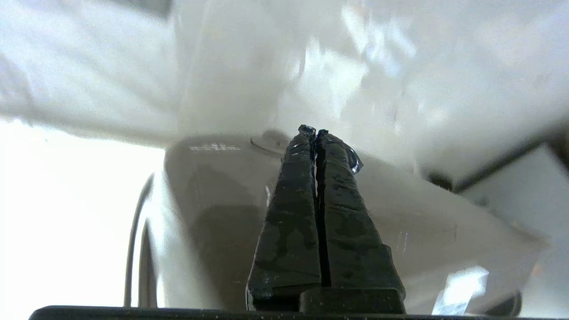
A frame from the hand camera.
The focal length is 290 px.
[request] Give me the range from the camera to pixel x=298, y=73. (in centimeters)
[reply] 44 cm
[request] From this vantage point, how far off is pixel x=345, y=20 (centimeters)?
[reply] 39 cm
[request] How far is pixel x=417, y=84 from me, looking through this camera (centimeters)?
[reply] 49 cm
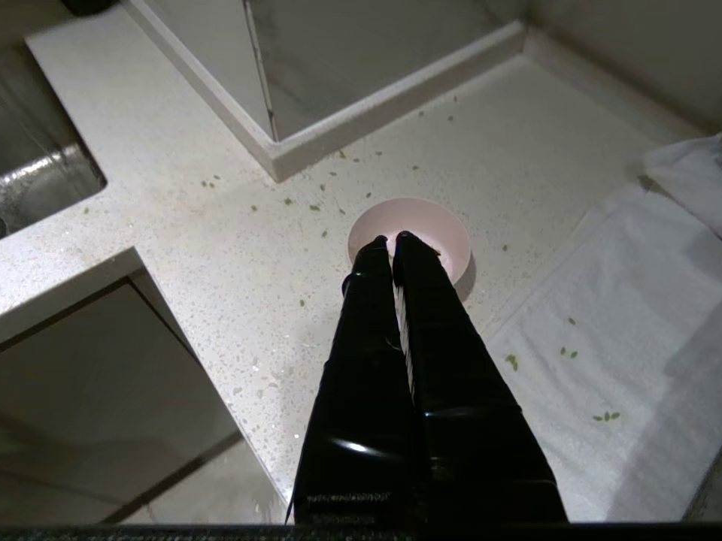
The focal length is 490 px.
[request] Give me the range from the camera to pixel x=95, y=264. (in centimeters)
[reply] 52 cm
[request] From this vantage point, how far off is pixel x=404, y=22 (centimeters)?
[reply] 54 cm
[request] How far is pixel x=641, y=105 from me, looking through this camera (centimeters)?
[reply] 60 cm
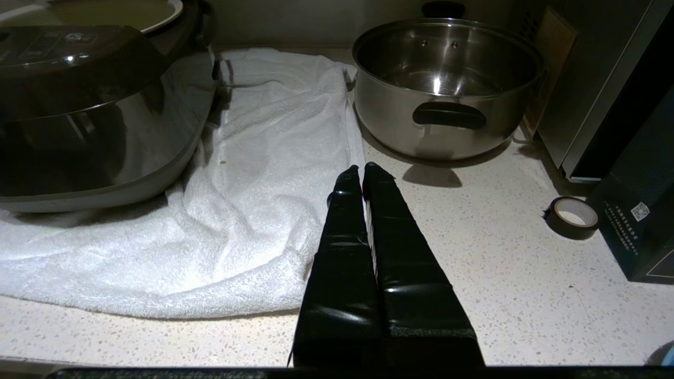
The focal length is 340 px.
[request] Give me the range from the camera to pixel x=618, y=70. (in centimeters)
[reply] 34 cm
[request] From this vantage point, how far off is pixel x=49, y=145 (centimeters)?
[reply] 30 cm
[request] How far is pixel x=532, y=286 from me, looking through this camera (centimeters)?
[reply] 35 cm
